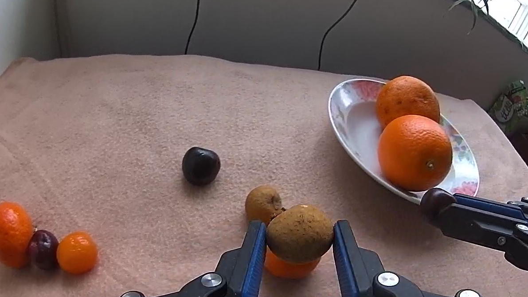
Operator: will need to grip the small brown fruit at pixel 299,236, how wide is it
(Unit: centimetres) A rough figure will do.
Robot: 3 cm
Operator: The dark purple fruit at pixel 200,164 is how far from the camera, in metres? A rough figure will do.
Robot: 0.18 m
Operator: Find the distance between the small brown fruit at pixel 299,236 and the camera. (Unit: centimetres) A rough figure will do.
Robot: 11 cm
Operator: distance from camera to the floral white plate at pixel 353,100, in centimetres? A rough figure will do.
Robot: 28 cm
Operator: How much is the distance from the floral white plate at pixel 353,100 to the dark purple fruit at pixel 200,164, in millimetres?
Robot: 176 mm
